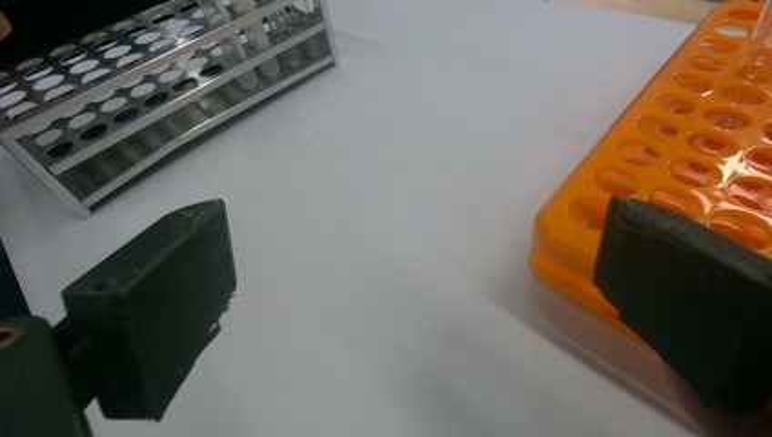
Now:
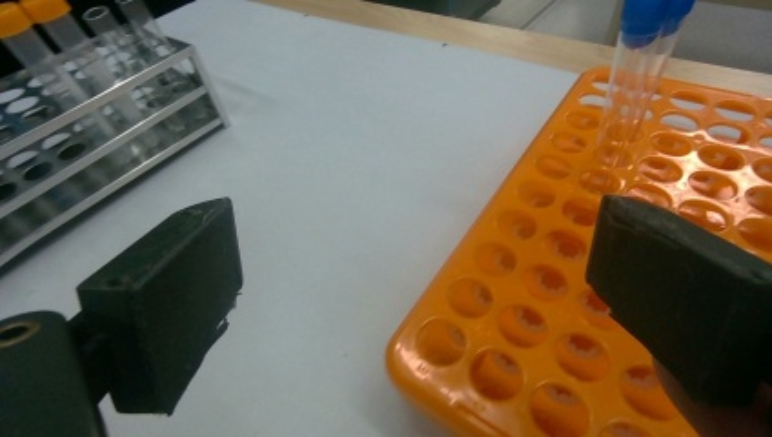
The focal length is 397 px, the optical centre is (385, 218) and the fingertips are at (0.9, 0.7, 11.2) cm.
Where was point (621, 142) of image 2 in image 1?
[765, 64]
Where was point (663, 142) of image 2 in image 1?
out of view
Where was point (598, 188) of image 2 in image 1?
[742, 99]
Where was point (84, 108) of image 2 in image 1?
[228, 30]
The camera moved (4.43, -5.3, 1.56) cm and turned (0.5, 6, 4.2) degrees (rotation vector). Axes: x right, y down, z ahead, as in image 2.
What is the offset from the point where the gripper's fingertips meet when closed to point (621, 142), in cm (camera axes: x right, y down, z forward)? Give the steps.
In image 1: (765, 64)
Lens distortion: small
Corrected for the turn = (765, 64) rotated by (-0.5, -6, -4.2) degrees = (681, 57)
Disparity in y = 57 − 142 = -85 px
Pixels from centre = 57 − 218 = -161 px
Depth = (focal length × move down − pixels from centre × move ahead) / disparity = (397 × (-5.3) − (-161) × 1.56) / (-85) = (-2104.1 − (-251.16)) / (-85) = -1852.94 / (-85) = 21.8 cm
Right of the camera = (x − centre x) × depth / focal length = (621 − 385) × 21.8 / 397 = 13.0 cm
Down from the camera = (y − centre y) × depth / focal length = (142 − 218) × 21.8 / 397 = -4.2 cm
Offset = (right, down, depth) − fingertips = (13.0, -4.2, 21.8) − (0.9, 0.7, 11.2) = (12.1, -4.9, 10.6) cm
Would closing now pinch that exact spot? no
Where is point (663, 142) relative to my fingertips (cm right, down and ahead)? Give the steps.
In image 1: out of view, so can't triangulate
Estimated depth ≈ 20.9 cm
Right of the camera ≈ 14.8 cm
Down from the camera ≈ -4.0 cm
Offset = (right, down, depth) − fingertips = (14.8, -4.0, 20.9) − (0.9, 0.7, 11.2) = (13.9, -4.7, 9.7) cm
Would closing now pinch that exact spot? no
